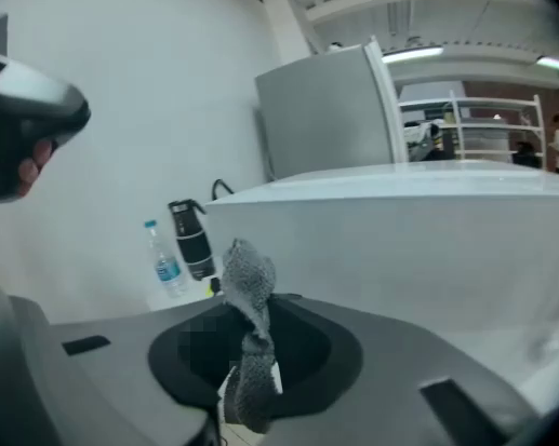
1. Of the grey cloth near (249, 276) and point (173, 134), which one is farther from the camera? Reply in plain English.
Point (173, 134) sits farther back.
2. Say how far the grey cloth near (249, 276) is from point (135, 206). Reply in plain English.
roughly 451 millimeters
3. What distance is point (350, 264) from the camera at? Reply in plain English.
Point (350, 264) sits about 124 millimeters away.
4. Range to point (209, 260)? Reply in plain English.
It's roughly 440 millimeters from the lens.
